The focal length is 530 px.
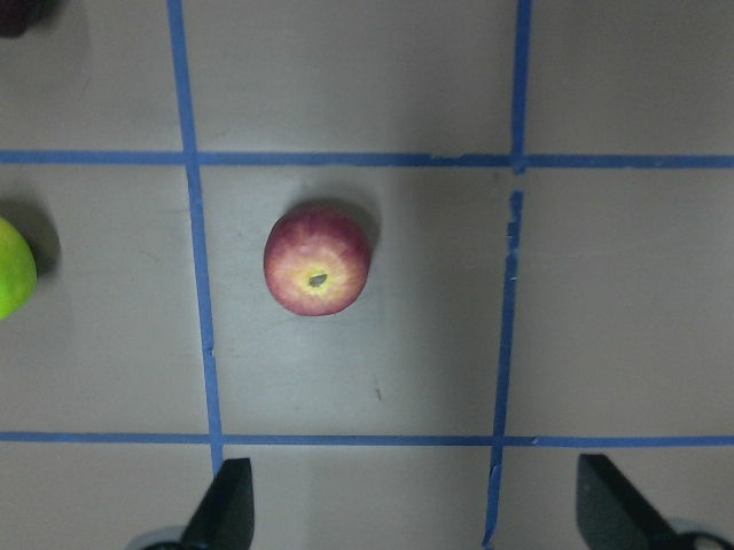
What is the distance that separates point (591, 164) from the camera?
15.35 inches

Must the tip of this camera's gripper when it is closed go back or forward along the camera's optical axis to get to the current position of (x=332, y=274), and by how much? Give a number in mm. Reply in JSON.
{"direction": "forward", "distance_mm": 191}

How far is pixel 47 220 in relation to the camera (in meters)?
0.404

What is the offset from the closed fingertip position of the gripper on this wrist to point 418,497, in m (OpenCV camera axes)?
(0.030, 0.140, 0.315)

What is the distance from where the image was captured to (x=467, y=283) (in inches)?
16.44

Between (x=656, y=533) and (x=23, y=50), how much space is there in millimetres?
451

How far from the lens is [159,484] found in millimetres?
472

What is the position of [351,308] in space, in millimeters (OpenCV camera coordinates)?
(-15, 25, 424)

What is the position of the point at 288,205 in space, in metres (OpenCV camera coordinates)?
(-0.061, -0.054, 0.400)

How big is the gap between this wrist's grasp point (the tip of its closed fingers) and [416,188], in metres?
0.267

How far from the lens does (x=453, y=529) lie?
48.6 centimetres

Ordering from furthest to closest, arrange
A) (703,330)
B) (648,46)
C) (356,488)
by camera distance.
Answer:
(356,488)
(703,330)
(648,46)

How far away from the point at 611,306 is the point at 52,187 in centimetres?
44.0

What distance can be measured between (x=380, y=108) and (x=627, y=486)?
1.022ft

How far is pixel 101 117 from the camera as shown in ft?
1.253

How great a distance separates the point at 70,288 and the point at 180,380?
0.113 meters

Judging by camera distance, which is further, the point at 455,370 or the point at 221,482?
the point at 455,370

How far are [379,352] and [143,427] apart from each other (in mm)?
213

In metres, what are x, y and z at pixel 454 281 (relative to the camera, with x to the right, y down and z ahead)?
(0.066, 0.003, 0.417)

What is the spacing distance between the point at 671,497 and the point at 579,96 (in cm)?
36.2

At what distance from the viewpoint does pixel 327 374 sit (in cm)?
44.1

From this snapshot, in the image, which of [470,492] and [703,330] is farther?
[470,492]

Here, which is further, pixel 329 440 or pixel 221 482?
pixel 329 440

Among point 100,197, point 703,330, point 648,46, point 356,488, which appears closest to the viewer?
point 648,46

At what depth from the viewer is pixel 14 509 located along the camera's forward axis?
0.480 metres

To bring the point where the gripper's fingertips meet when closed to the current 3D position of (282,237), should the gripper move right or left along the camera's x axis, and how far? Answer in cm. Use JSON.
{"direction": "left", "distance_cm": 7.0}

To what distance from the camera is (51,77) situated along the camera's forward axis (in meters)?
0.375
